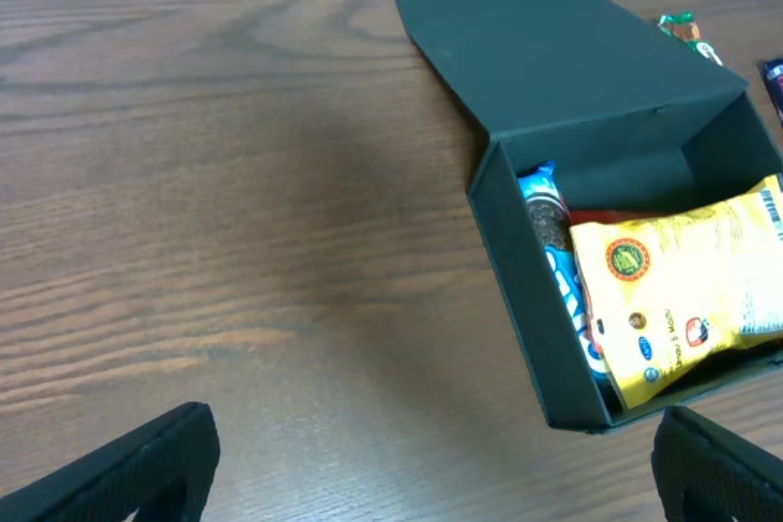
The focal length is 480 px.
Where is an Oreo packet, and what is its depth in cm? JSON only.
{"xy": [543, 200], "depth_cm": 32.4}
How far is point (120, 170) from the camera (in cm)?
33.9
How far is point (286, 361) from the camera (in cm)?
31.6
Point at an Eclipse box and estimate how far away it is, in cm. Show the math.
Location: (590, 93)
Edge pixels: (476, 222), (759, 120)
Span in the image = √((759 - 476)² + (222 - 120)²) = 301 px
Physical span ≈ 21.2 cm
Depth = focal length × physical span / span in the image = 480 × 21.2 / 301 = 33.8 cm
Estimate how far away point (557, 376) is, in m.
0.300
